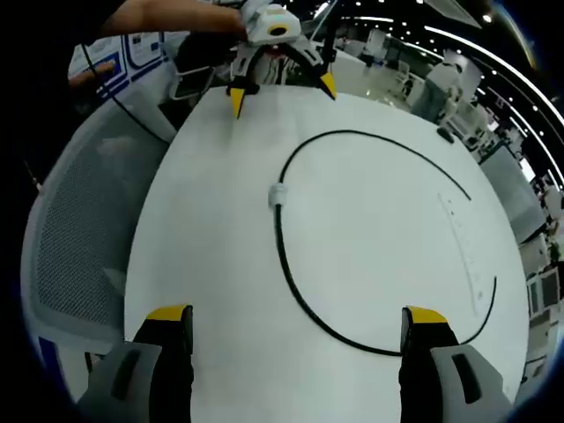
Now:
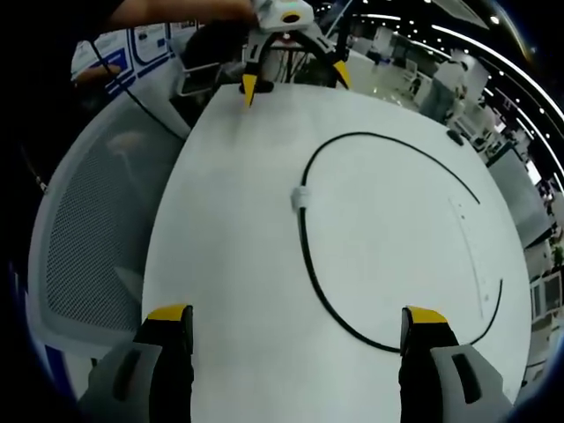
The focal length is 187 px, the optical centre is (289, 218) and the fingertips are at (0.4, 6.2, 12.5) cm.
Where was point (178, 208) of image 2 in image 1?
[161, 210]
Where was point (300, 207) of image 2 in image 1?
[276, 203]
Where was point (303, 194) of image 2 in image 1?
[280, 190]
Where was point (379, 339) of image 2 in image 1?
[368, 342]
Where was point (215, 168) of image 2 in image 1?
[198, 171]
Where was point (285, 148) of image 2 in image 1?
[267, 148]
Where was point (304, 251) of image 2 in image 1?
[279, 249]
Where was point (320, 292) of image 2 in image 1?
[296, 292]
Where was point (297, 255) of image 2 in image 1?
[272, 252]
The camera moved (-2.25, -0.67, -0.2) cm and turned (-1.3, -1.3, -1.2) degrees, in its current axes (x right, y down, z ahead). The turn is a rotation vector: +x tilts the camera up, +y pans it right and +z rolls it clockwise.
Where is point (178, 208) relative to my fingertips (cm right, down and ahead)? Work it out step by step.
Same point in image 1: (161, 210)
Lens distortion: too large to triangulate
Depth ≈ 23.5 cm
Right of the camera ≈ -16.0 cm
Down from the camera ≈ -1.5 cm
Offset = (right, down, depth) - fingertips = (-16.0, -1.5, 23.5) - (0.4, 6.2, 12.5) = (-16.4, -7.7, 11.0) cm
If I closed now, would that point be between the fingertips? no
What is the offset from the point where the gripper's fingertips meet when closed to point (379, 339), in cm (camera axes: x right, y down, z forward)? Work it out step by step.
Same point in image 1: (368, 342)
Lens distortion: too large to triangulate
Depth ≈ 17.4 cm
Right of the camera ≈ 10.9 cm
Down from the camera ≈ 14.8 cm
Offset = (right, down, depth) - fingertips = (10.9, 14.8, 17.4) - (0.4, 6.2, 12.5) = (10.5, 8.6, 4.9) cm
If I closed now, would that point be between the fingertips? no
